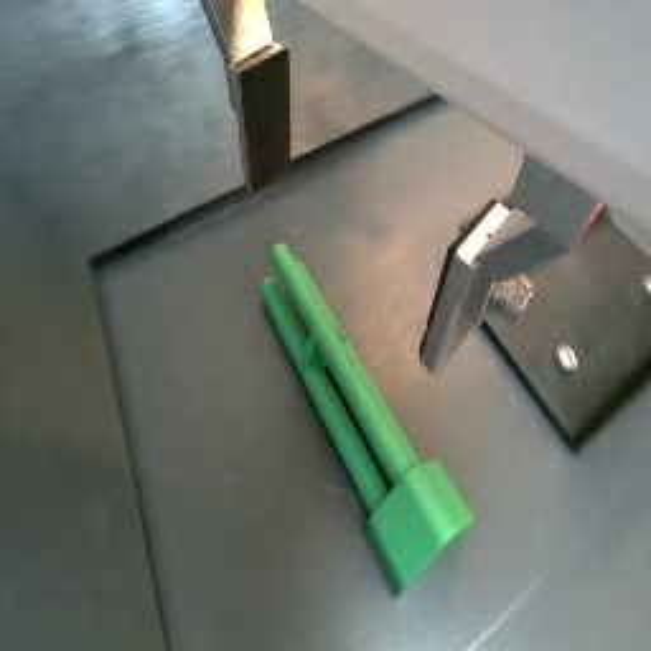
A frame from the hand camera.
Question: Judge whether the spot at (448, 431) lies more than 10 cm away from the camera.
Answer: Yes

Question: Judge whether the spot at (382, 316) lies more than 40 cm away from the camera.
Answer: No

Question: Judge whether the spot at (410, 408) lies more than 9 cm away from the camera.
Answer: Yes

